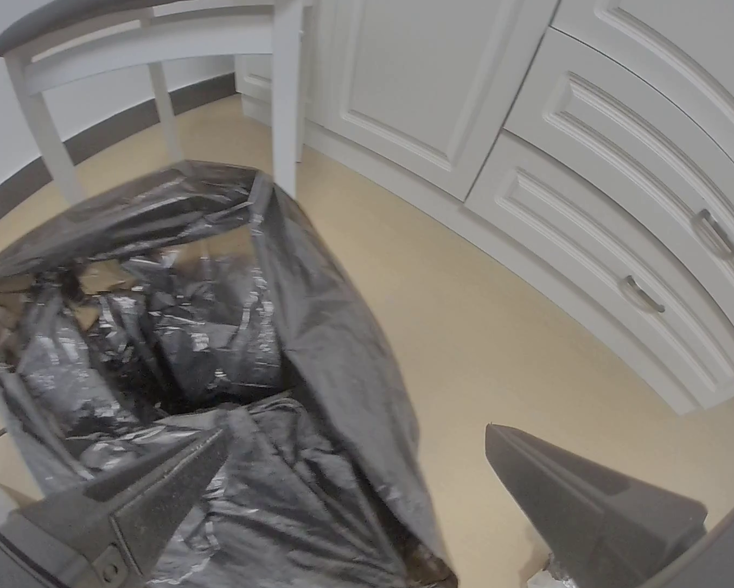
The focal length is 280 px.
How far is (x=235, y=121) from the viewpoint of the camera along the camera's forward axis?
0.782 meters

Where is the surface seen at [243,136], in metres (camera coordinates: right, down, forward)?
(-0.368, -0.476, 0.730)

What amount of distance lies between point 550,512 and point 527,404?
0.458m

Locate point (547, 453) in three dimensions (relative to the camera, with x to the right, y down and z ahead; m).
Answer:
(0.053, 0.046, 0.067)

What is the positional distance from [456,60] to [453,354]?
50.4 centimetres

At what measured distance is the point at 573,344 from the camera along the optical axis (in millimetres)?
523

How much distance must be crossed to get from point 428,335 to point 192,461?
0.439 metres

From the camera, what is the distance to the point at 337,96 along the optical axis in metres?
0.568

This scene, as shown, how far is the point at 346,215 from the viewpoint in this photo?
1.978 ft

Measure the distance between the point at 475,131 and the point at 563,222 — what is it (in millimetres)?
232

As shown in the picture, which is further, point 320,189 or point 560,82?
point 320,189

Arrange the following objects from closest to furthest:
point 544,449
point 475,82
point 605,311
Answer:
point 544,449, point 475,82, point 605,311

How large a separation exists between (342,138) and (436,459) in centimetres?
71.2

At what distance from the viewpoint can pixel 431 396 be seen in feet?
1.363

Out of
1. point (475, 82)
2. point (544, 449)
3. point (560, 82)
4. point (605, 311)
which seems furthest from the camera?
point (605, 311)

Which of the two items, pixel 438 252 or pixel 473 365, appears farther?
pixel 438 252

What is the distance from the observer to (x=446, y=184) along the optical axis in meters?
0.565

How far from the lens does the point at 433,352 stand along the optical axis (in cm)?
45.9

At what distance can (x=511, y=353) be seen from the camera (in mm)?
484

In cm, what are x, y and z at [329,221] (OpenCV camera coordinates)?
(-7.8, -15.5, 58.4)

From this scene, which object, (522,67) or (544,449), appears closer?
(544,449)

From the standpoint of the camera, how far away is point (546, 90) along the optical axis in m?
0.330

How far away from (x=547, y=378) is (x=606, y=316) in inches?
8.21
